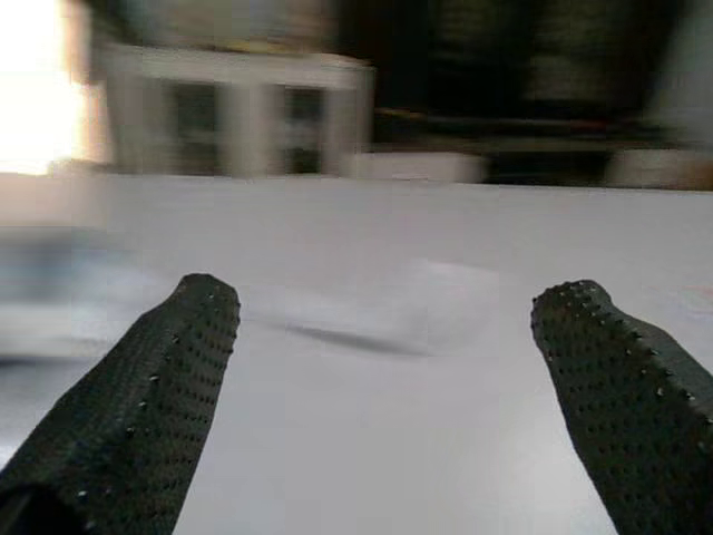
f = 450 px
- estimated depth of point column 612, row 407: 7 centimetres.
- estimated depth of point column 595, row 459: 8 centimetres.
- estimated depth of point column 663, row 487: 6 centimetres.
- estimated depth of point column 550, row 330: 10 centimetres.
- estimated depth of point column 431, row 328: 35 centimetres.
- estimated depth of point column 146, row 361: 6 centimetres.
